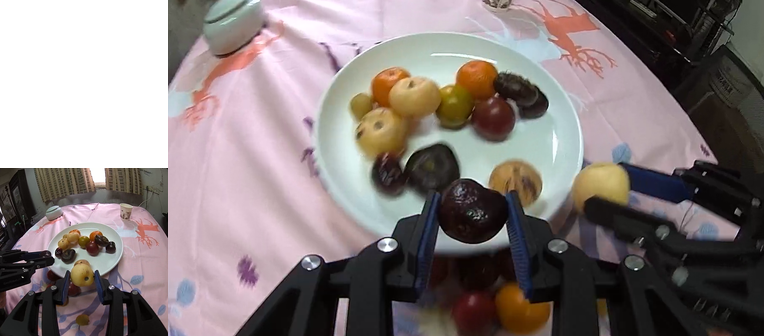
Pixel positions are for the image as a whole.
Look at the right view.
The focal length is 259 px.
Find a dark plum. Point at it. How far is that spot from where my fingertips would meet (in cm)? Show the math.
Where the fingertips would meet: at (470, 198), depth ≈ 13.1 cm
Dark plum: at (473, 216), depth ≈ 10.7 cm
Forward = object depth - fingertip depth = 10.7 - 13.1 = -2.4 cm
Right of the fingertips ≈ 0.1 cm
Down from the fingertips ≈ 0.2 cm
Total distance = sqrt(forward^2 + right^2 + down^2) = sqrt((-2.4)^2 + 0.1^2 + 0.2^2) = 2.4 cm
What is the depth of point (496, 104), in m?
0.231
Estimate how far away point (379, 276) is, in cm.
6.2
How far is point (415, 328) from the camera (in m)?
0.143
